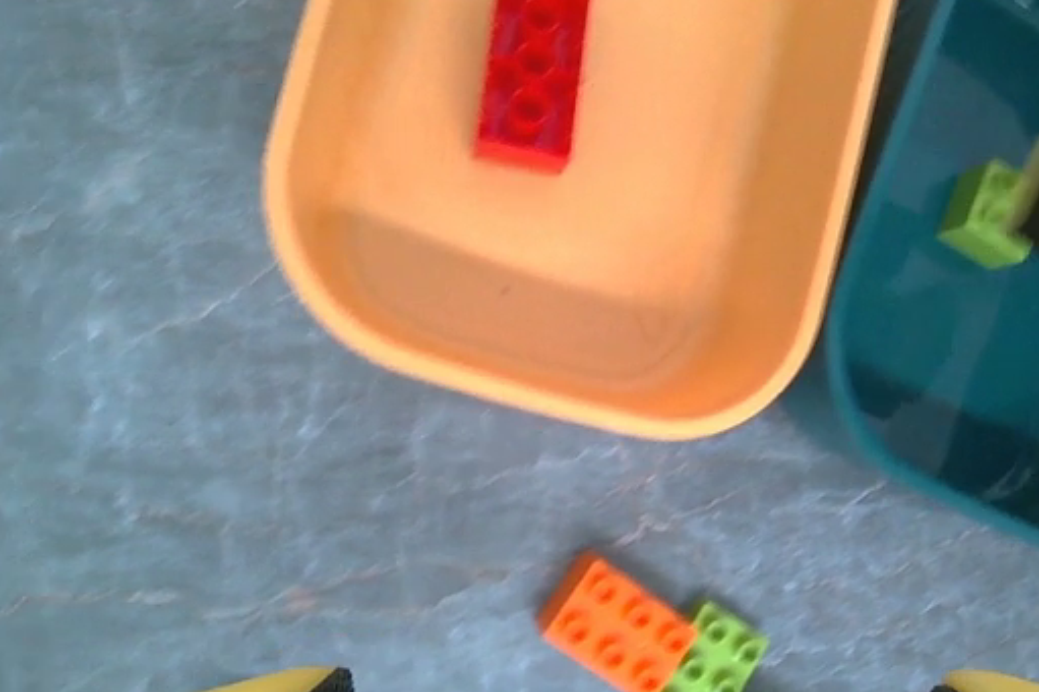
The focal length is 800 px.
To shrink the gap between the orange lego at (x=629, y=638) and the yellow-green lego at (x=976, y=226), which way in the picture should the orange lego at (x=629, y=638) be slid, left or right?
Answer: right
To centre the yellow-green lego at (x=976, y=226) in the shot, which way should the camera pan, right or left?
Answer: right
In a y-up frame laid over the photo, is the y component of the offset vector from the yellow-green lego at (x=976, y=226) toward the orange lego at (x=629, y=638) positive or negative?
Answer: negative
